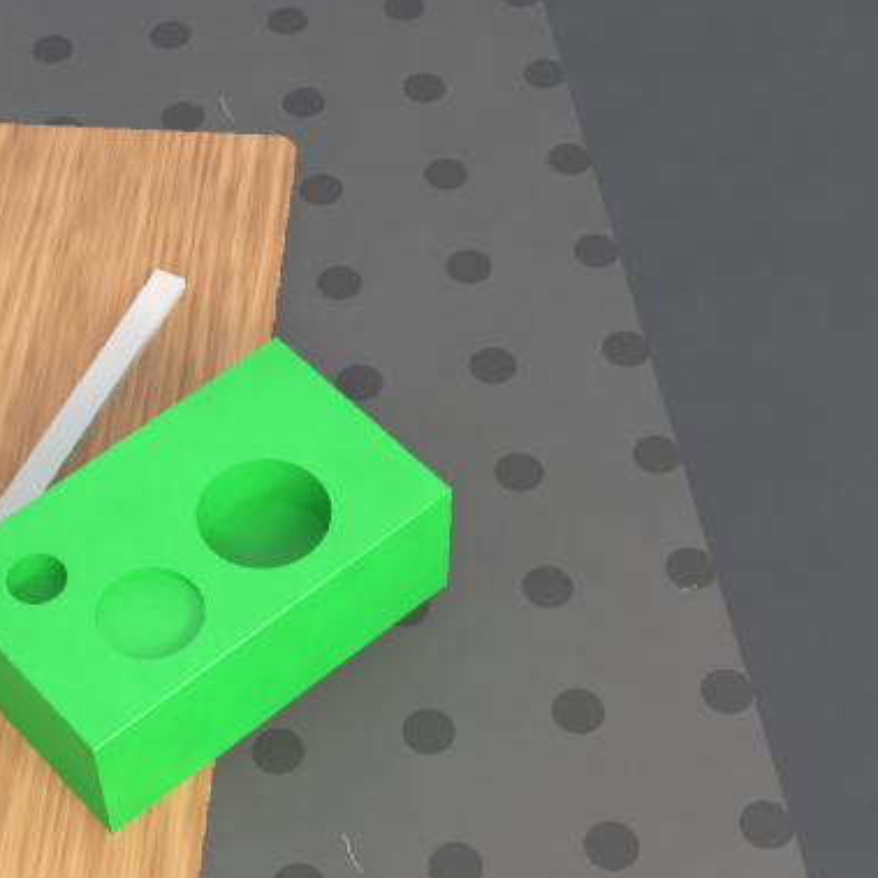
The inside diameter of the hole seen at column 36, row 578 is 2.1 centimetres.
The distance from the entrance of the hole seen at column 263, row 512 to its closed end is 2.5 centimetres.
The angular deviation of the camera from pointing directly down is 38 degrees.
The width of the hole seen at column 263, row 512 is 4.8 centimetres.
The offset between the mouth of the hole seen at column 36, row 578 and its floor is 1.3 centimetres.
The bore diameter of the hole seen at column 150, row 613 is 3.7 centimetres.
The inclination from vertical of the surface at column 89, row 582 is 90 degrees.
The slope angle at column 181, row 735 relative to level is 90 degrees.
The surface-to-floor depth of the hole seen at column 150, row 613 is 0.4 centimetres.
